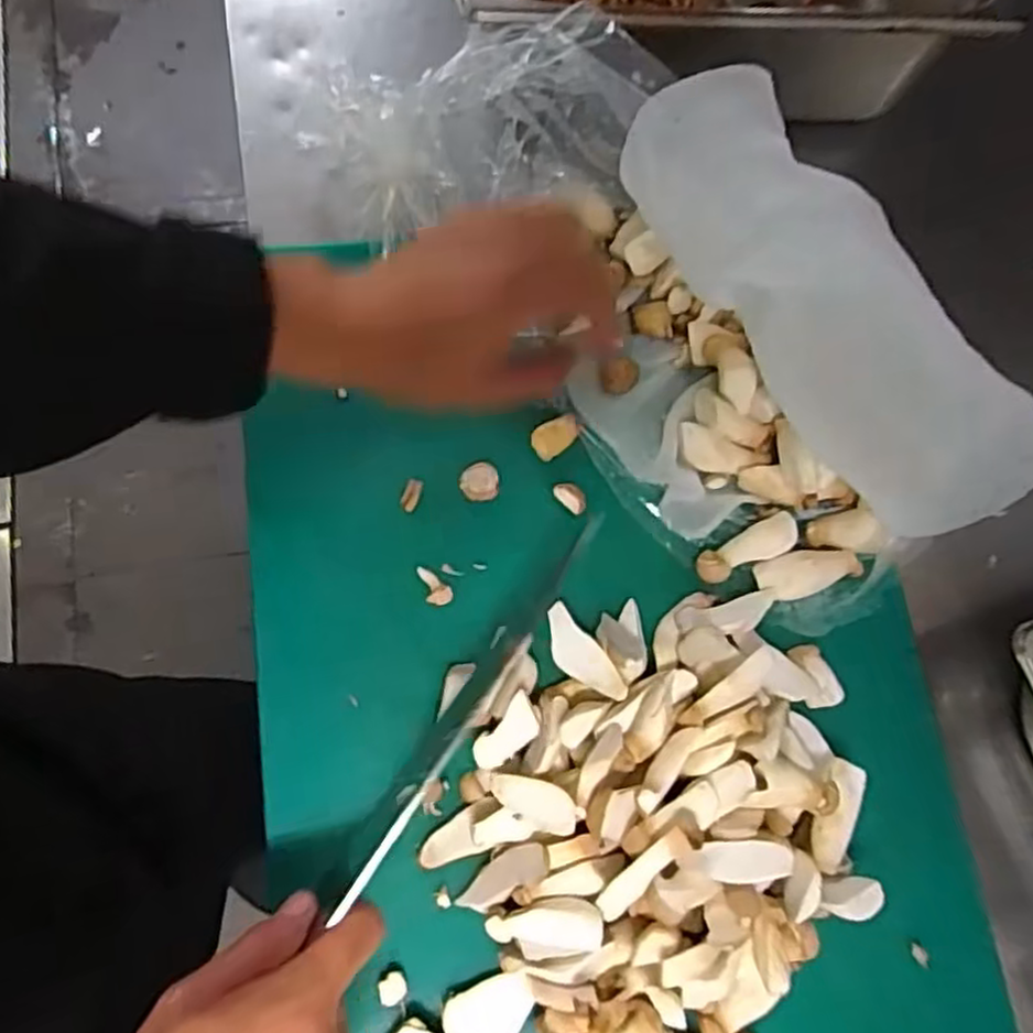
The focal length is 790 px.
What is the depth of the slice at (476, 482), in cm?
42.0
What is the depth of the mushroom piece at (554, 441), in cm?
43.2
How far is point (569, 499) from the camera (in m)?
0.425
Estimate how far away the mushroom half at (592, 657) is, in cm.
39.8
